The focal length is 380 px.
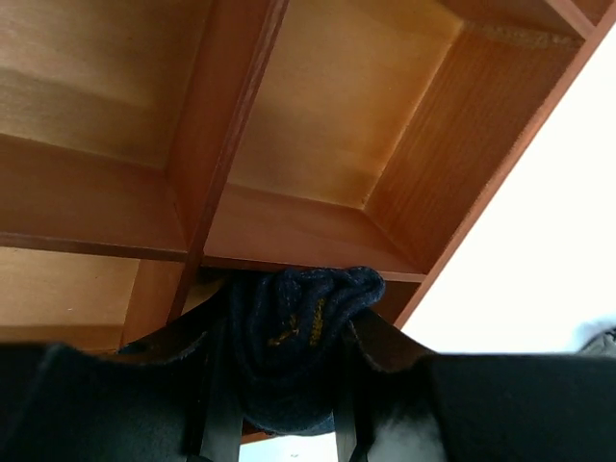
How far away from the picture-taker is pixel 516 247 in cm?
24.3

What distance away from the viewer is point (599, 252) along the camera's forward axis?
305 millimetres

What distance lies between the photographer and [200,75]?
0.333 feet

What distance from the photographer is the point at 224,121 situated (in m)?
0.085

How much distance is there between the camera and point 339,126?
13.5 cm

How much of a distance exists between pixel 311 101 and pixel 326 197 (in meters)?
0.040

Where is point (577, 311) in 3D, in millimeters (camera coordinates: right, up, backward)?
(267, -77, -368)

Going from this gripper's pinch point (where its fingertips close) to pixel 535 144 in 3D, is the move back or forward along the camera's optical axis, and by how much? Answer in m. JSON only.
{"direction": "forward", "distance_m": 0.040}

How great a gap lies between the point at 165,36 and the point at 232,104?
3.6 cm

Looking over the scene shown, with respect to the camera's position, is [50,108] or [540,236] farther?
[540,236]

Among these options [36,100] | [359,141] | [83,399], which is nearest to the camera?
[83,399]

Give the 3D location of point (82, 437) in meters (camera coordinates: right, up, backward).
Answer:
(-0.018, -0.016, -0.030)

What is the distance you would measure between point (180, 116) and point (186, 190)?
27 mm

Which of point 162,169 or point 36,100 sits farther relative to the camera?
point 162,169

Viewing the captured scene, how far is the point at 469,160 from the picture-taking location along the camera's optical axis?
5.01 inches

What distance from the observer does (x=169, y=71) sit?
0.104 metres

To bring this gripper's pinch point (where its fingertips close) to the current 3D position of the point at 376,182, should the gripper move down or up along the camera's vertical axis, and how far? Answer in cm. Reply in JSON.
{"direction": "up", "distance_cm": 3.9}

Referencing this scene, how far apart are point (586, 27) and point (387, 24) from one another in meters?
0.055

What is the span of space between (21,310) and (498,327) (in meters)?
0.318

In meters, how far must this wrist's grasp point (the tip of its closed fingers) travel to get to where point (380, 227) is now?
0.042

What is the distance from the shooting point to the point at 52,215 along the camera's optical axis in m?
0.082

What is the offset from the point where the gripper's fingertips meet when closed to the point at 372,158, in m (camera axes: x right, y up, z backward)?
(0.032, 0.048, 0.000)

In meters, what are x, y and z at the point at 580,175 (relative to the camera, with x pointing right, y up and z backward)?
(0.165, 0.035, -0.225)

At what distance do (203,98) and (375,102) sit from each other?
0.065 metres

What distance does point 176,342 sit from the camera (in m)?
0.076

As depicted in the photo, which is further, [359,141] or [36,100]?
[359,141]

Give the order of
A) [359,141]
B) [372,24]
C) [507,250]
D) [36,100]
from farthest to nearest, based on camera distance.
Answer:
1. [507,250]
2. [359,141]
3. [372,24]
4. [36,100]
